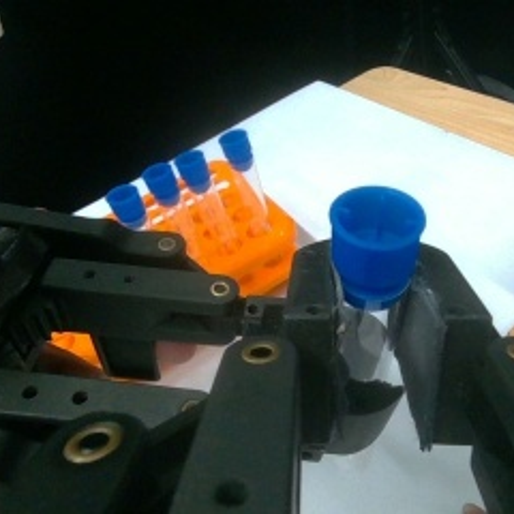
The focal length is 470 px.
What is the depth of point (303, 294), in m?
0.079
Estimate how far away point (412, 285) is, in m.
0.084
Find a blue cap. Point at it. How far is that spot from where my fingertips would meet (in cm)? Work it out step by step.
Where the fingertips would meet: pixel (357, 283), depth ≈ 11.2 cm
Blue cap: pixel (378, 245), depth ≈ 6.6 cm
Forward = object depth − fingertip depth = 6.6 − 11.2 = -4.6 cm
Right of the fingertips ≈ -0.1 cm
Down from the fingertips ≈ -0.8 cm
Total distance = √(forward² + right² + down²) = √((-4.6)² + (-0.1)² + (-0.8)²) = 4.7 cm
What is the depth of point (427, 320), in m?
0.077
